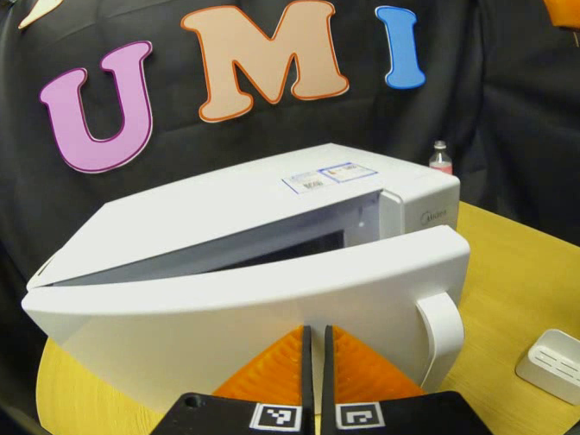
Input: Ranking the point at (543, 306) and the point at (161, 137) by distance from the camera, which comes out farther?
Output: The point at (161, 137), I'd say.
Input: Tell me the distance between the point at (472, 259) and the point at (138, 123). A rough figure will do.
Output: About 699 mm apart.
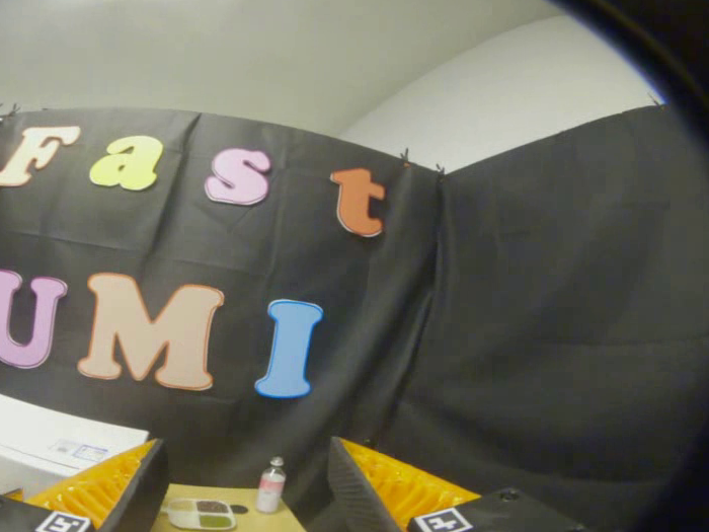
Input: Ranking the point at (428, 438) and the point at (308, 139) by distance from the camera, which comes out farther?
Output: The point at (308, 139), I'd say.
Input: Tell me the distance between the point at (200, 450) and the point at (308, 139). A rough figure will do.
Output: About 1185 mm apart.
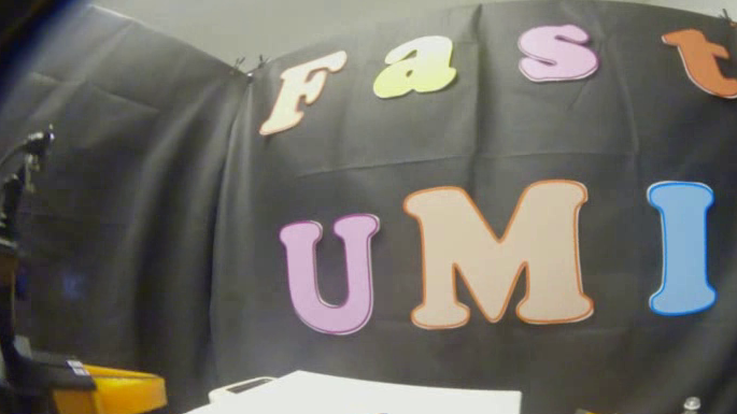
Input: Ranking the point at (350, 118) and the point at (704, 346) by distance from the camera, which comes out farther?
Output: The point at (350, 118), I'd say.
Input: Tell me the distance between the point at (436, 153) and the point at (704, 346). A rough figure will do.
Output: About 741 mm apart.
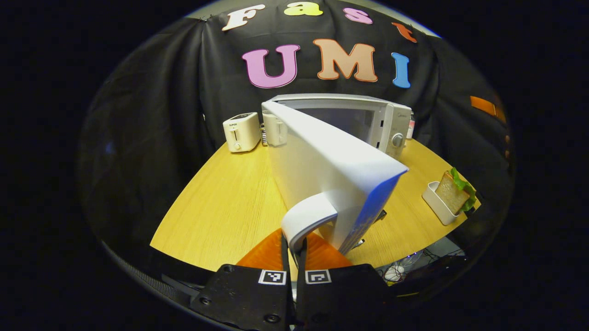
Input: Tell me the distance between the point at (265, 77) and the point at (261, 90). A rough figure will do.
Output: About 80 mm apart.
